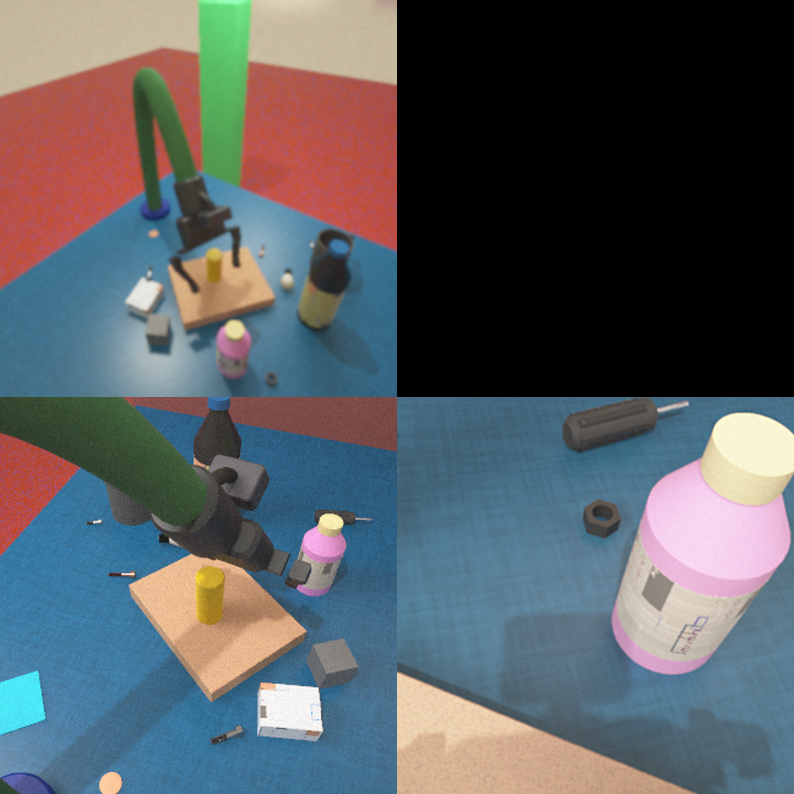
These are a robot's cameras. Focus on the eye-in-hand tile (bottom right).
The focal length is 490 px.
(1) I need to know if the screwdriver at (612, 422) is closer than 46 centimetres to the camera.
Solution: yes
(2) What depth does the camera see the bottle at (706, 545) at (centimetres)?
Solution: 17.5 centimetres
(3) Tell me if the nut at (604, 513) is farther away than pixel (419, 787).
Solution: yes
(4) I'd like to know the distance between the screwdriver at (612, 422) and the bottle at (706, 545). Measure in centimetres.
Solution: 17.3 centimetres
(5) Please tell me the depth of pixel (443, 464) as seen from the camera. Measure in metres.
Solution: 0.305 metres
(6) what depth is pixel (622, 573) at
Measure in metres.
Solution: 0.278 metres
